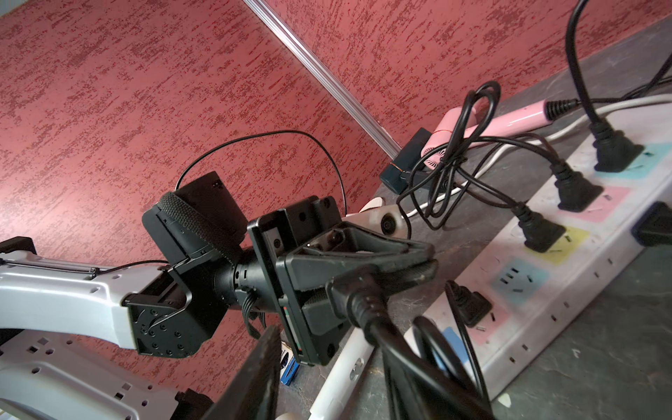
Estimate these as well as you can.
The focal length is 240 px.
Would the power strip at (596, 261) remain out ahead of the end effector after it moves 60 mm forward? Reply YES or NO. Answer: YES
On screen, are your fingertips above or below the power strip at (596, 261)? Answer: below
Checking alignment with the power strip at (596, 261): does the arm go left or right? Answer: right
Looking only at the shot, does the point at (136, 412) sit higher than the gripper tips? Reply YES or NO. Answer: NO
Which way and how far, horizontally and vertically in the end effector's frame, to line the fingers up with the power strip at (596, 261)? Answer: right by 190 mm, down by 22 mm
